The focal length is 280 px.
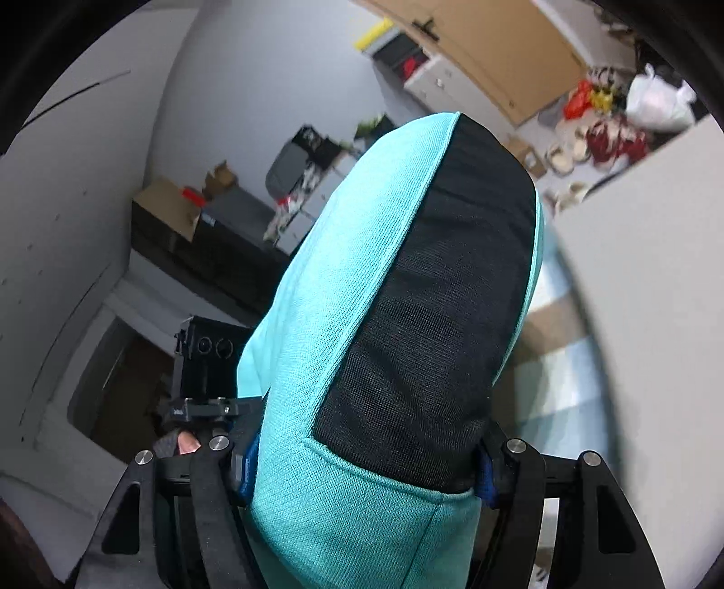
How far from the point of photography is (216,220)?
180.7cm

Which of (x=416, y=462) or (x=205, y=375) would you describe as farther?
(x=205, y=375)

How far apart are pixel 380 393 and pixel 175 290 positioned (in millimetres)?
3344

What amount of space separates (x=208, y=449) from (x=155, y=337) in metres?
3.595

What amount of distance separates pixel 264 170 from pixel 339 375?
2345 millimetres

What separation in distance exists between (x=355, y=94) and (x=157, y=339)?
3.252 metres

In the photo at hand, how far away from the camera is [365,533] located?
56mm

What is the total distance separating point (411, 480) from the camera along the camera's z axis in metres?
0.062

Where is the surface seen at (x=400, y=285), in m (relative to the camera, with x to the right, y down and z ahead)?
(0.009, -0.008, 0.078)

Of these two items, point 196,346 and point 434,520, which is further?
point 196,346

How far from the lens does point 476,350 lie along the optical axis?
0.080m

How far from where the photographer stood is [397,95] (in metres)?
1.396

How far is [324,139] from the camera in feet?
4.626

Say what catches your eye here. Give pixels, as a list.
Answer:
- black mesh panel [434,326]

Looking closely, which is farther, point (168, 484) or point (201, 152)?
point (201, 152)

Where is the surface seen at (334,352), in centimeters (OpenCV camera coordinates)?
(-0.9, 1.0, 7.2)

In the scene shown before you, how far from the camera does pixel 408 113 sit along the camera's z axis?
148.0 cm

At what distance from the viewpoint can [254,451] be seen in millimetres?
75
